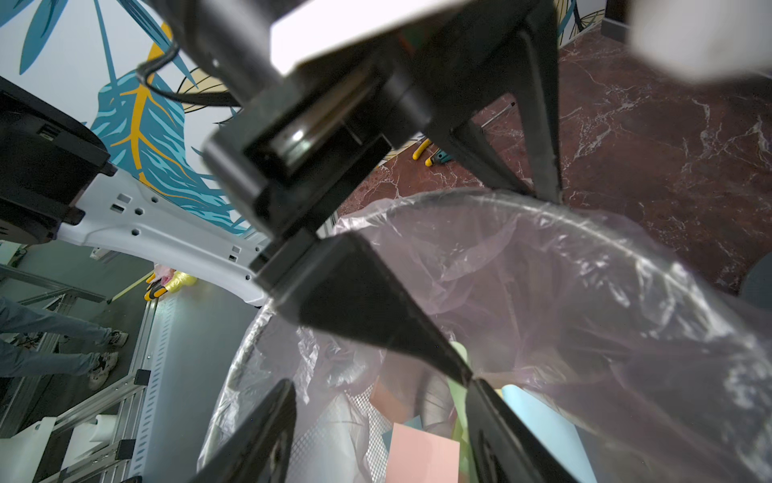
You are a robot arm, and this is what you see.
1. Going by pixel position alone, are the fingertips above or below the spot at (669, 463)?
above
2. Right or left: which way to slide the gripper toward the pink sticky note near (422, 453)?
right
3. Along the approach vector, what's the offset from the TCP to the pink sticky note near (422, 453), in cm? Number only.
5.5
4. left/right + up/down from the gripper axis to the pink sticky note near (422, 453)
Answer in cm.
right 3.2, down 14.6
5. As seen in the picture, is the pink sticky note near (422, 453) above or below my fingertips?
below
